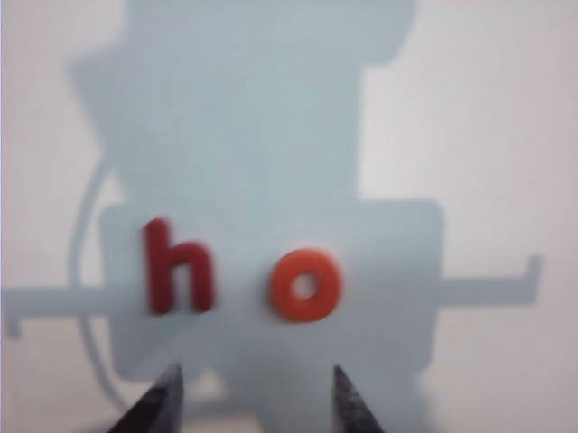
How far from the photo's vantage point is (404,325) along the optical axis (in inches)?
5.94

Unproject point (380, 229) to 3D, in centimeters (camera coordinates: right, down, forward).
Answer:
(3.0, 0.5, 14.2)

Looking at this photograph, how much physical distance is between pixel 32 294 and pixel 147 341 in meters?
0.04

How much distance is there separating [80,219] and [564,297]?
173 millimetres

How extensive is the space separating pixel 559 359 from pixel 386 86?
12.3 centimetres

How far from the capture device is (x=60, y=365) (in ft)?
0.48

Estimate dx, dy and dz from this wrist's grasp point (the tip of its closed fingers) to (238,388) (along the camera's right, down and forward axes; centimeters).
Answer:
(-1.2, 2.7, 5.7)

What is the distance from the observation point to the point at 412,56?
0.426ft

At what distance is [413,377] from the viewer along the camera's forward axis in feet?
0.51

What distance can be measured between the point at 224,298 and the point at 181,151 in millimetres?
53

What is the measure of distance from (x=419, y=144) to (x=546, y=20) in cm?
5.4

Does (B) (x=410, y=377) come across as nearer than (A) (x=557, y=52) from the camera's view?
No

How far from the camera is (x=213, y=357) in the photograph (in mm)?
150

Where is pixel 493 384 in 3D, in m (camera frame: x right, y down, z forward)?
(0.076, 0.065, 0.158)

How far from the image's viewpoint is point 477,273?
14.8cm

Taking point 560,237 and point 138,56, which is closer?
point 138,56

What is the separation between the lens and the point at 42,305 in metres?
0.14

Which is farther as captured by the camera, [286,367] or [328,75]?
[286,367]

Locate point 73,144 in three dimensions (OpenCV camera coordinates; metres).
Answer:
(-0.070, -0.022, 0.131)

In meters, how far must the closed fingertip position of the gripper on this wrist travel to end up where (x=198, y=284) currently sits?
0.05

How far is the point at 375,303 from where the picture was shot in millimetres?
148

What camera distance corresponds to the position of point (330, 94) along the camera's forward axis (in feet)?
0.43

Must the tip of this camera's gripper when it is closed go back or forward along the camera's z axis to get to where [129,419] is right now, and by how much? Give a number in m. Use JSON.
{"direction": "back", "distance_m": 0.019}

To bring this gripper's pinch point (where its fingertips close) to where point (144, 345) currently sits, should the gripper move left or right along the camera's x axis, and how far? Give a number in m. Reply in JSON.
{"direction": "left", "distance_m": 0.044}

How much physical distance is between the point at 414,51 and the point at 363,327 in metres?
0.10
